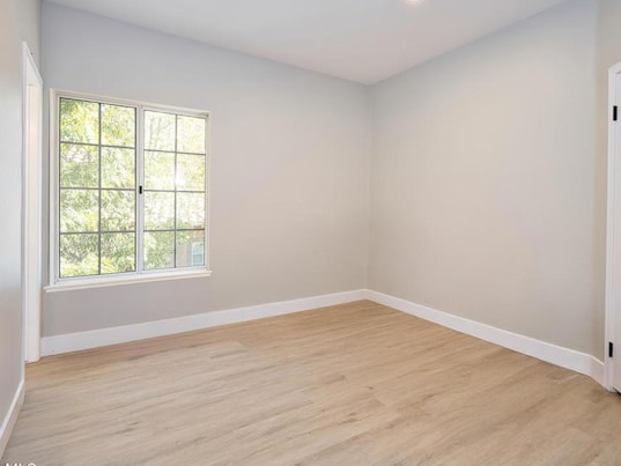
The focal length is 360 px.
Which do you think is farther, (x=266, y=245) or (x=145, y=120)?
(x=266, y=245)

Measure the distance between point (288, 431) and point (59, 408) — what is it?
4.71 ft

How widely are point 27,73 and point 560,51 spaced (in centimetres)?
393

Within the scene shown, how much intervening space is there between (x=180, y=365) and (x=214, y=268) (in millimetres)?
1121

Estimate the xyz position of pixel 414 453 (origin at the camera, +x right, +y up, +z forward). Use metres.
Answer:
(0.53, -1.13, 1.88)

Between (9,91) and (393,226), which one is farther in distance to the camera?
(393,226)

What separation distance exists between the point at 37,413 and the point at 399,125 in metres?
4.21

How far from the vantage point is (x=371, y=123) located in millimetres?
4762

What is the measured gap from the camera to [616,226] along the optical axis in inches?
94.0

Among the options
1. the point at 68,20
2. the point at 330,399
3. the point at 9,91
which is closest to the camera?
the point at 9,91

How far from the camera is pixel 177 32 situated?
337cm

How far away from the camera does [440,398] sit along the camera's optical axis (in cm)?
241

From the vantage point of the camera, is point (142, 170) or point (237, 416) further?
point (142, 170)

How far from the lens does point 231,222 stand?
12.6 ft

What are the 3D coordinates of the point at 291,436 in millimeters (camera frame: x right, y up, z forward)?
(-100, -1112, 2014)

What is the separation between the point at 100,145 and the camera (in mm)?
3233

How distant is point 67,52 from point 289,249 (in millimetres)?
2807

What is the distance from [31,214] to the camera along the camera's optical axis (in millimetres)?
2782

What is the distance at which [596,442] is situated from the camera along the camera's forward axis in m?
1.96

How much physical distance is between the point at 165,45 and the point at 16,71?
1626 millimetres

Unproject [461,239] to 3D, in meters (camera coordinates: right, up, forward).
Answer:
(1.55, -0.06, 3.64)

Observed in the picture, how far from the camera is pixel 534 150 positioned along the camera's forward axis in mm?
2994

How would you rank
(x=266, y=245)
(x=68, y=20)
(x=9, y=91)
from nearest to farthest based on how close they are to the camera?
(x=9, y=91), (x=68, y=20), (x=266, y=245)
